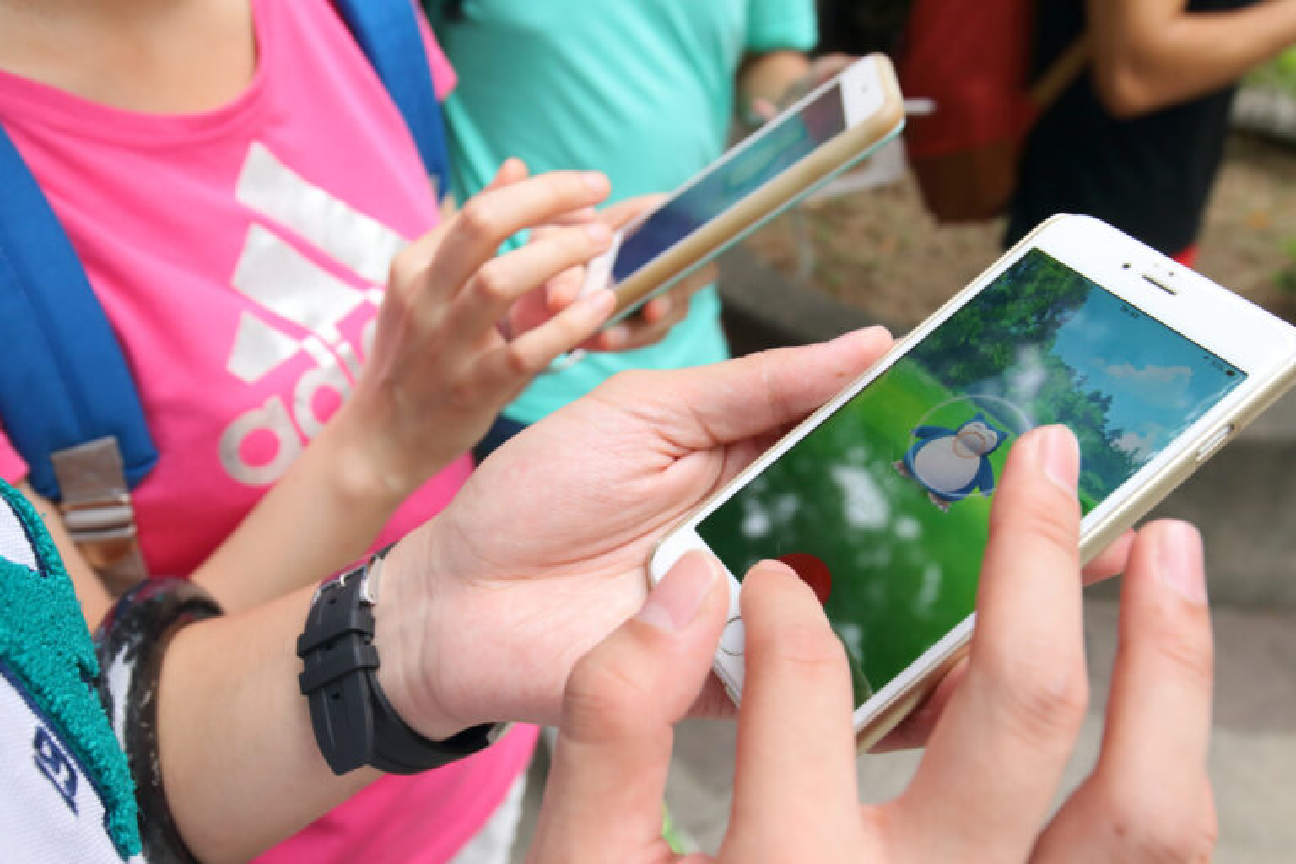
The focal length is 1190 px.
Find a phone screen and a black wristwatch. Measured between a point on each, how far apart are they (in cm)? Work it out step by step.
Phone screen: pixel (955, 448), depth: about 30.5 cm
Black wristwatch: pixel (358, 689), depth: about 29.9 cm
Difference in the image plane: about 16.3 cm
Depth difference = 30.5 - 29.9 = 0.6 cm
Straight-line distance = sqrt(difference in the image plane^2 + depth difference^2) = sqrt(16.3^2 + 0.6^2) = 16.3 cm
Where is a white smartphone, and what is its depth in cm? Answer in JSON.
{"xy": [753, 183], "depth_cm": 39.0}
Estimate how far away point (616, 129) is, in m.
0.47
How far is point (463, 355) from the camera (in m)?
0.34
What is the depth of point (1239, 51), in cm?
48.2
